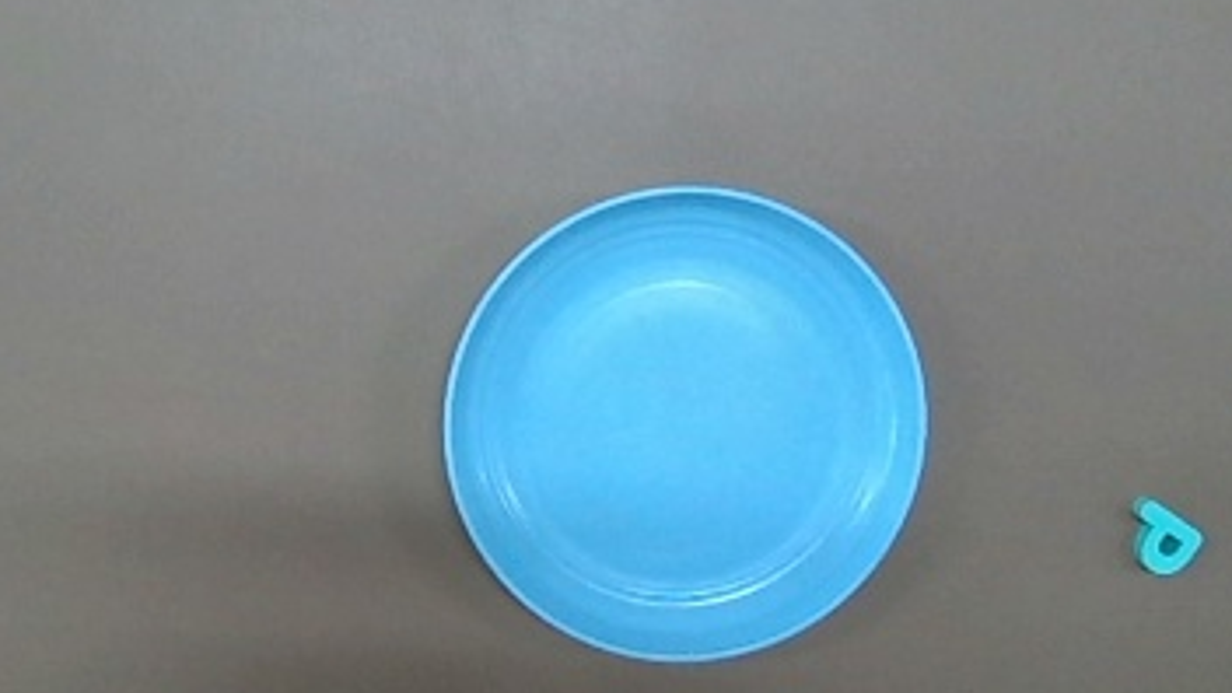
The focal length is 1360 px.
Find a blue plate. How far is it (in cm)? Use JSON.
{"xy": [687, 383], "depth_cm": 57.2}
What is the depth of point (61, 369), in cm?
57.6
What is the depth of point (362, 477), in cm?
58.3
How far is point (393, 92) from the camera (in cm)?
56.4
